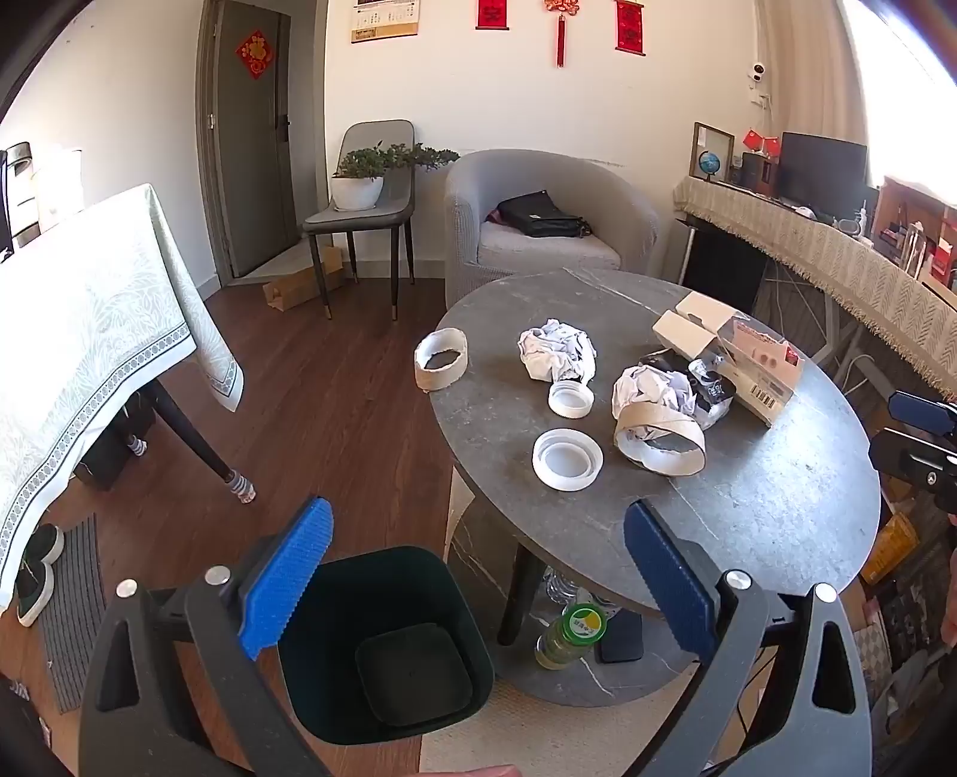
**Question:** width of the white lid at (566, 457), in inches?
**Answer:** 1.6

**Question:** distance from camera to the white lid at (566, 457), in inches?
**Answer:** 8.3

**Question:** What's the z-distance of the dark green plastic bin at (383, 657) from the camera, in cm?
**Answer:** 50.4

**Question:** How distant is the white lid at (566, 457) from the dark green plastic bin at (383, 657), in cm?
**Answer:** 55.1

